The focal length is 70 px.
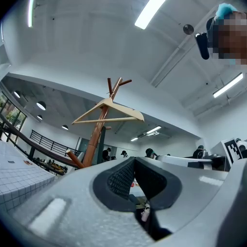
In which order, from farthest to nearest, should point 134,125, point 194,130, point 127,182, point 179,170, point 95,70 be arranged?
point 134,125
point 194,130
point 95,70
point 127,182
point 179,170

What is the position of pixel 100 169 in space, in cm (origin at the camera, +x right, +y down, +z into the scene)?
(-2.6, 5.0, 7.3)

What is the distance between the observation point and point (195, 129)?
1988 millimetres

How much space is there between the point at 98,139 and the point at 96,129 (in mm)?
44

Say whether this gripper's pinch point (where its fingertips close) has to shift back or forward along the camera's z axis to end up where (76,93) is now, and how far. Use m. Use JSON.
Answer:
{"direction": "forward", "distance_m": 1.190}

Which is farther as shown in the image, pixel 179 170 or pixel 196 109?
pixel 196 109

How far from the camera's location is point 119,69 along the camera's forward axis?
6.097ft

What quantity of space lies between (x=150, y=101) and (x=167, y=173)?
189.1cm

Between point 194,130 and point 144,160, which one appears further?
point 194,130

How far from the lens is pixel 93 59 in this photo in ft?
5.70

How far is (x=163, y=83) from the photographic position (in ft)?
6.33

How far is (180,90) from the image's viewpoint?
192.6 cm

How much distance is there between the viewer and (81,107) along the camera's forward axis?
4.03 m

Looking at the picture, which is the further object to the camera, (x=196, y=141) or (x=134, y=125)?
(x=134, y=125)

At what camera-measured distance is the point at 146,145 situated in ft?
17.22

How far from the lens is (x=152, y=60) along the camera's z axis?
1521mm

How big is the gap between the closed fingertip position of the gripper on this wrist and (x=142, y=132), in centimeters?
514.6

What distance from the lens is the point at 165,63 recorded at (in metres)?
1.42

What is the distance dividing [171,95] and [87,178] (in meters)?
2.93

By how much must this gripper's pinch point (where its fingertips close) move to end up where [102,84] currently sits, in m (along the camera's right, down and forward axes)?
(-0.489, -0.876, 1.349)

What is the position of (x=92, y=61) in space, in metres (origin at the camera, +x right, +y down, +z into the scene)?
(-0.973, -1.830, 1.701)

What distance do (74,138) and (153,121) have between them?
20.226ft

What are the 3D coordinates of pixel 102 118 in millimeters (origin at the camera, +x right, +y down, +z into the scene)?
(-93, -22, 319)

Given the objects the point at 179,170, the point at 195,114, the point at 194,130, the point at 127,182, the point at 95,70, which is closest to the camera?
the point at 179,170

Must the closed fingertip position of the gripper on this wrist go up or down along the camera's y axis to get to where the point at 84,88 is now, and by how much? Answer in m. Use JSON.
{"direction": "up", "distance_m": 0.724}

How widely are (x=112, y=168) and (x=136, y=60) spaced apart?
2.45m

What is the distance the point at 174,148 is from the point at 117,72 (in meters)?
4.36
